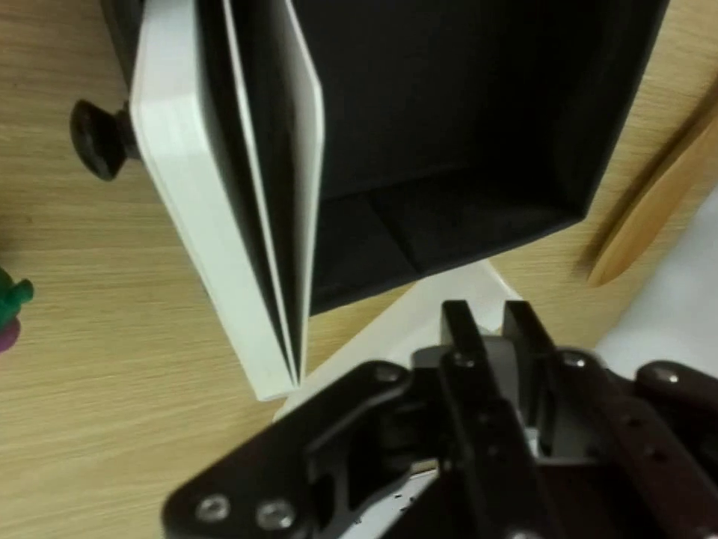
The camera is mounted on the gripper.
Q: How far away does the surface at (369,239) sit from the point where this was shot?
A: About 23.4 cm.
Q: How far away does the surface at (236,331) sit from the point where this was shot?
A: About 13.0 cm.
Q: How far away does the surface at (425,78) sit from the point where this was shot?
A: About 22.9 cm.
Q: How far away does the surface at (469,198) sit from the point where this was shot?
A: About 25.2 cm.
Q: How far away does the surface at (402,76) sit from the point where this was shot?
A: About 22.5 cm.
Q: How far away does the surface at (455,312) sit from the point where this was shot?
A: About 15.7 cm.
